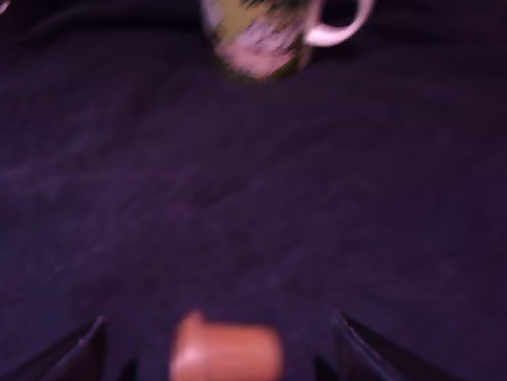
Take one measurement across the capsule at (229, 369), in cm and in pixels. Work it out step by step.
True size ≈ 3.8 cm
Opposite edges: (170, 356), (279, 380)
Size in pixels = √((279 - 170)² + (380 - 356)²) = 112 px
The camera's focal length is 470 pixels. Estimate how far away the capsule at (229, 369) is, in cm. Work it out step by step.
Distance = focal length × true size / size in pixels = 470 × 3.8 / 112 = 15.9 cm
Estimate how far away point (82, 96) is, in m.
0.31
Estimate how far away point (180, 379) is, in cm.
15.1
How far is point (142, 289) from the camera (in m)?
0.20
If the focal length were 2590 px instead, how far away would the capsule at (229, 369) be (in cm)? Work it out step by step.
Distance = focal length × true size / size in pixels = 2590 × 3.8 / 112 = 87.9 cm
